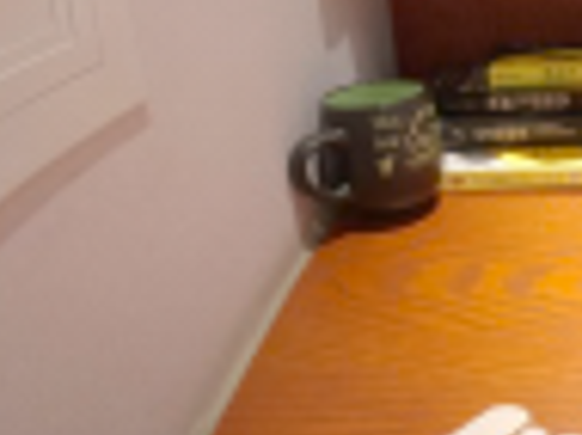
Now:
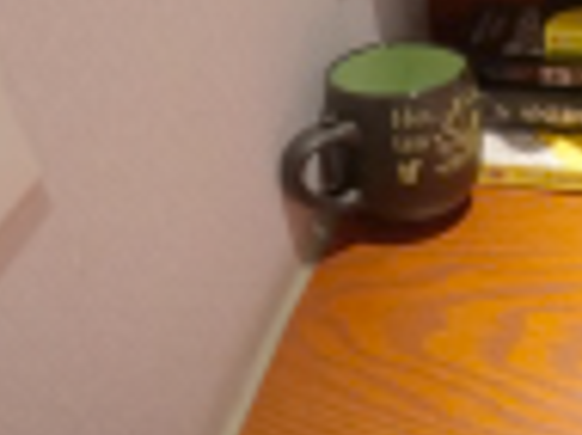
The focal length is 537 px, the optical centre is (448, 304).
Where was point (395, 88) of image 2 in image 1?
[372, 102]
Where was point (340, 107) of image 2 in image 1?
[331, 120]
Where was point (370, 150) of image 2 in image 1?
[356, 150]
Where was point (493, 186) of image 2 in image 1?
[454, 191]
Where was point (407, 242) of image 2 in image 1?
[387, 229]
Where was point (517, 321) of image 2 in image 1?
[477, 269]
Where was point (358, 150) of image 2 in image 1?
[347, 152]
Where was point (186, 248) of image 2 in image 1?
[224, 194]
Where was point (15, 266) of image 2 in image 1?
[121, 150]
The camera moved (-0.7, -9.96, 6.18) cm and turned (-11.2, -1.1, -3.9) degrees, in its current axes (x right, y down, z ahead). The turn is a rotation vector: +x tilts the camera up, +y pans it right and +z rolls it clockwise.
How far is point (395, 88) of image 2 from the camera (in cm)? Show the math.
In image 1: (372, 102)
Lens distortion: too large to triangulate
Estimated depth ≈ 26.0 cm
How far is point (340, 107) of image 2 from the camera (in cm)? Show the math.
In image 1: (331, 120)
Lens distortion: too large to triangulate
Estimated depth ≈ 26.9 cm
